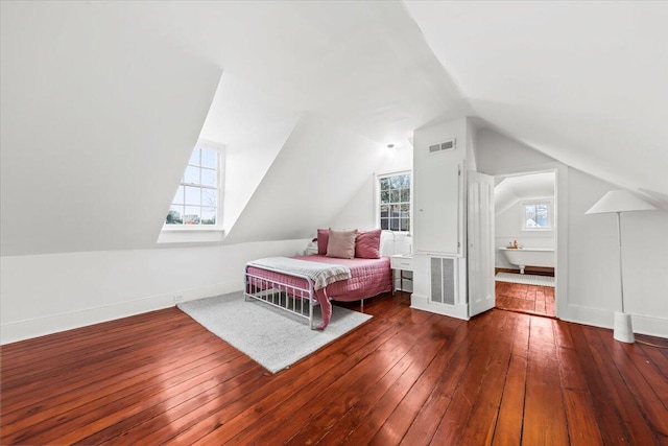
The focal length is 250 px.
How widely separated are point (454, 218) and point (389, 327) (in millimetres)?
1550

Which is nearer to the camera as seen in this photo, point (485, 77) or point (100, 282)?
point (485, 77)

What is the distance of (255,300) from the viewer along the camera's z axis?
3836 mm

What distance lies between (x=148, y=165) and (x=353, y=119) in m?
2.39

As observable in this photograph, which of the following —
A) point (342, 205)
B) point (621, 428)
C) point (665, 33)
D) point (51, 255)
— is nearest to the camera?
point (665, 33)

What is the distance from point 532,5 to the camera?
910 millimetres

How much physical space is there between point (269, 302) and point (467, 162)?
3.25 m

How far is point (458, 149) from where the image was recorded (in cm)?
319

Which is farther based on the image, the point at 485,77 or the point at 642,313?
the point at 642,313

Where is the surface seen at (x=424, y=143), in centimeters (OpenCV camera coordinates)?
(125, -110, 350)

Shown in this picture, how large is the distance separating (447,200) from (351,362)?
2.27m

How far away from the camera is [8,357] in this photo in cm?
223

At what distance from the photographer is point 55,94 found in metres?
1.84

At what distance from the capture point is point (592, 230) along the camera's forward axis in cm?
291

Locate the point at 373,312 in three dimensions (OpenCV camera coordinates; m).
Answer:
(0.51, 1.18, 3.33)

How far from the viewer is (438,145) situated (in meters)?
3.34

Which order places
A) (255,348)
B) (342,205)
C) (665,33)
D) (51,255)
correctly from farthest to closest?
(342,205) → (51,255) → (255,348) → (665,33)

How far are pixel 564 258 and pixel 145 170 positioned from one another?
483cm

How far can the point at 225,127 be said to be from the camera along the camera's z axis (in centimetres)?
351

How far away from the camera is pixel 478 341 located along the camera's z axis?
8.23 ft

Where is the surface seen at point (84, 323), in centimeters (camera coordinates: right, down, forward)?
(-288, 116, 292)

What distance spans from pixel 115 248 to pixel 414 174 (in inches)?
157

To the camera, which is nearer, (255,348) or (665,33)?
(665,33)
